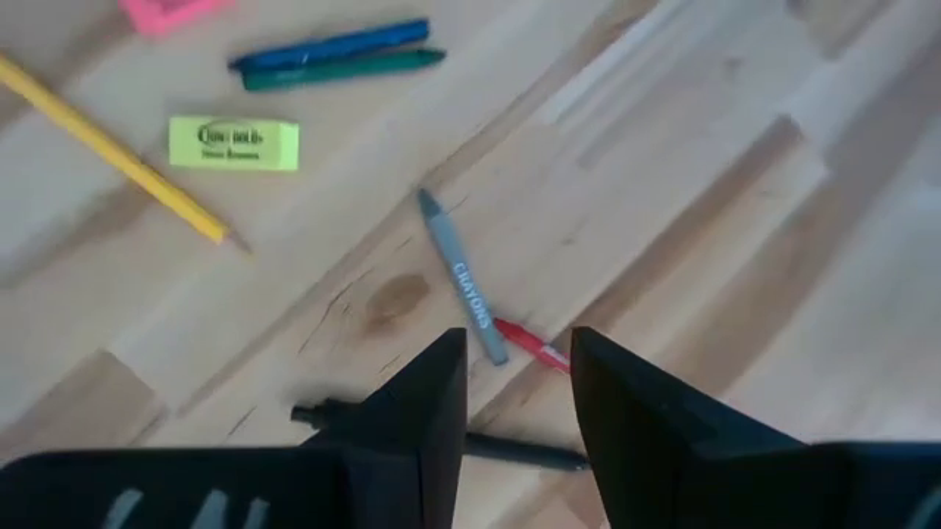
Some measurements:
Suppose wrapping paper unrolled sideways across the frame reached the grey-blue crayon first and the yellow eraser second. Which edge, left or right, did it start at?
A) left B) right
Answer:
B)
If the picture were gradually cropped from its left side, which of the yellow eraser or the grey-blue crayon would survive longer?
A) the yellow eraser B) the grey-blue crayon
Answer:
B)
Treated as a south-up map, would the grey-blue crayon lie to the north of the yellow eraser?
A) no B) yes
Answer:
B)
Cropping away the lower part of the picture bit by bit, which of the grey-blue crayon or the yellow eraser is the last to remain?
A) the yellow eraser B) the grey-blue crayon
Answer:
A)
